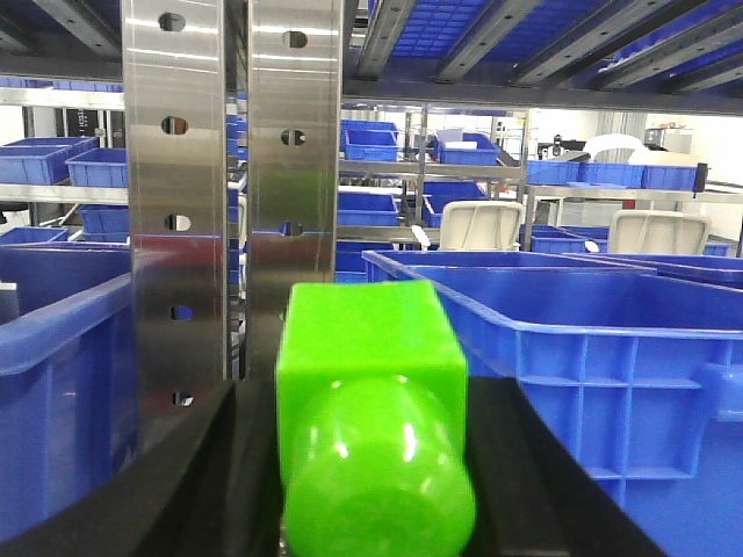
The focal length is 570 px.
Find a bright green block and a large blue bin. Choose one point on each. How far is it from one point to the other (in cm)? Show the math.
Bright green block: pixel (368, 383), depth: about 8.9 cm
Large blue bin: pixel (581, 349), depth: about 27.6 cm
Difference in the image plane: about 10.8 cm
Depth difference = 27.6 - 8.9 = 18.7 cm
Straight-line distance = sqrt(difference in the image plane^2 + depth difference^2) = sqrt(10.8^2 + 18.7^2) = 21.6 cm
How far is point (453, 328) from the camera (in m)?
0.38
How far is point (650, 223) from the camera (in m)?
2.30
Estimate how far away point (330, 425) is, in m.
0.09
